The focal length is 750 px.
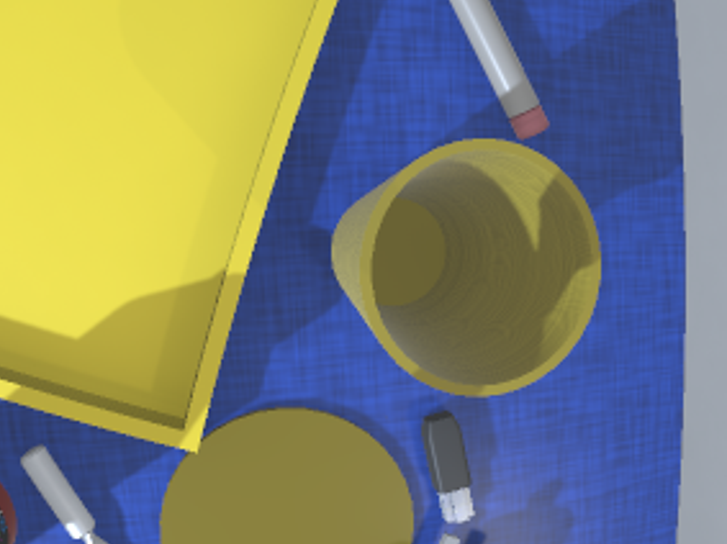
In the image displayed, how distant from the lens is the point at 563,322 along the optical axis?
206 mm

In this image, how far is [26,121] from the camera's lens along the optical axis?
0.256 metres

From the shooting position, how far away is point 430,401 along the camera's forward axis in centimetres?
30.0

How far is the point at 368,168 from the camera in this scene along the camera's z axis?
28.8 centimetres

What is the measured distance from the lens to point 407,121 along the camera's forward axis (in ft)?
0.951

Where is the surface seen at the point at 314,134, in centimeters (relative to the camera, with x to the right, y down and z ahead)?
(-1.9, -5.2, 28.3)

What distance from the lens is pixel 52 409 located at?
24.9 cm

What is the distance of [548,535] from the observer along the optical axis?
1.039 ft

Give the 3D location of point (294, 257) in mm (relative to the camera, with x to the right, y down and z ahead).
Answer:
(-26, -5, 284)

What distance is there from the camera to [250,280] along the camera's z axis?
281mm

